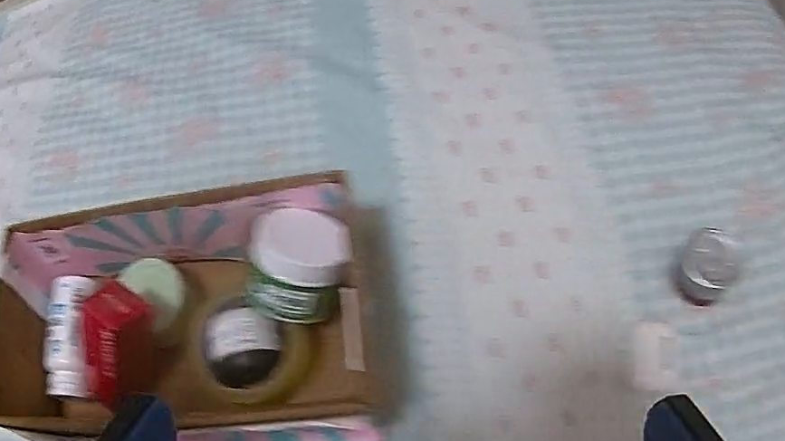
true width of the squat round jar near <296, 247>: 6 centimeters
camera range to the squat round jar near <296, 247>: 36 centimeters
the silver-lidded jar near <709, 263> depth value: 37 centimeters
